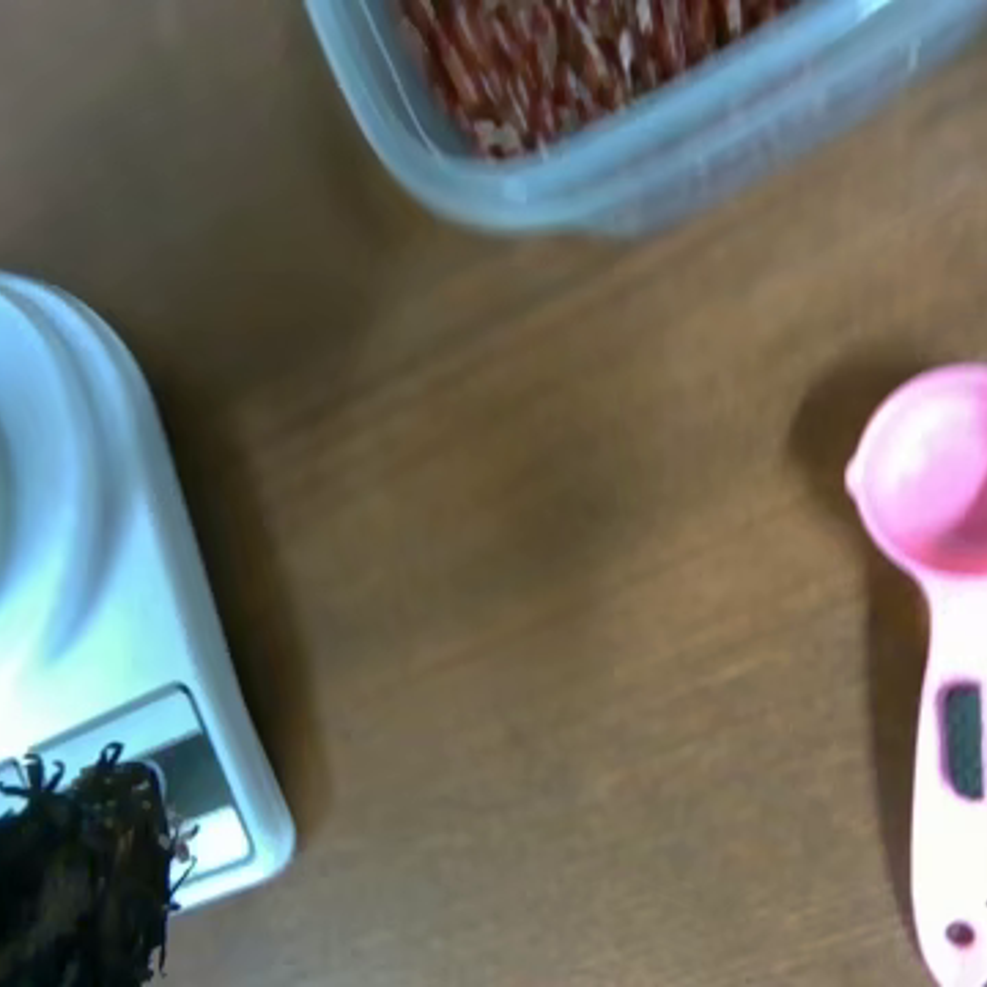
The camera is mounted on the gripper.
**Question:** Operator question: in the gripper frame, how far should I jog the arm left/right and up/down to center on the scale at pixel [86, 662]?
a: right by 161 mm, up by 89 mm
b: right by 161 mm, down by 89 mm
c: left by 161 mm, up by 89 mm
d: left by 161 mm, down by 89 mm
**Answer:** d: left by 161 mm, down by 89 mm

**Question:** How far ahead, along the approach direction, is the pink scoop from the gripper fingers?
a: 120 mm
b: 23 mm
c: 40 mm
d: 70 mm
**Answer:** a: 120 mm

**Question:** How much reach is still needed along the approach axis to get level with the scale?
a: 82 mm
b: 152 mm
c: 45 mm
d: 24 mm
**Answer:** b: 152 mm

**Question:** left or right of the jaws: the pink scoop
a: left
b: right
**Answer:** b: right

